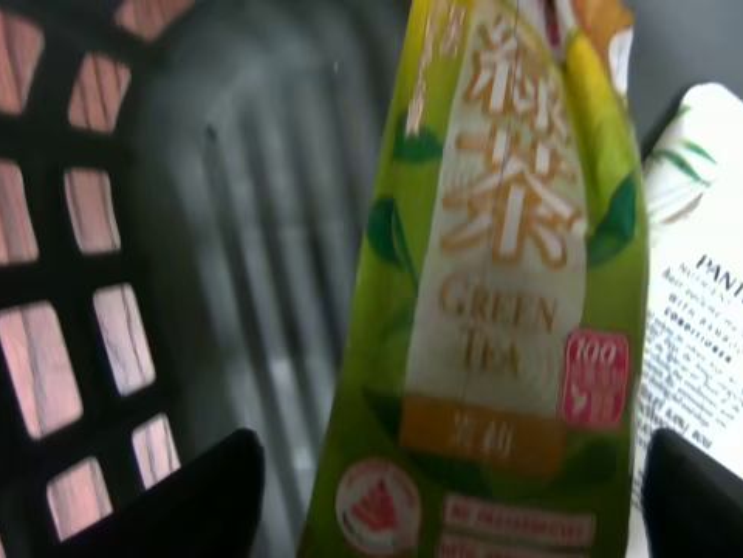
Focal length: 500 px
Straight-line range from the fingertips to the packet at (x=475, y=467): 1.6cm.
